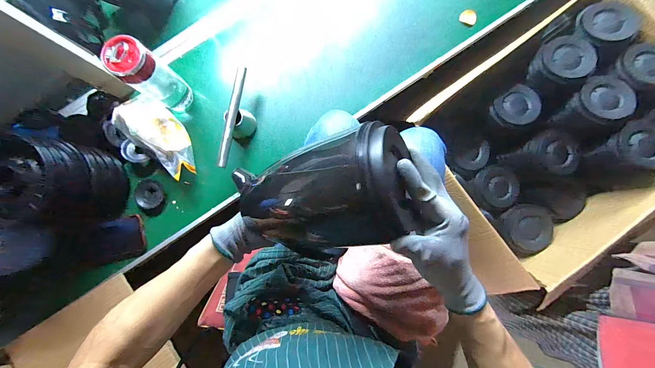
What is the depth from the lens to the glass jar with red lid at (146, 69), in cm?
50.9
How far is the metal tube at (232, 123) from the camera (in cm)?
53.9
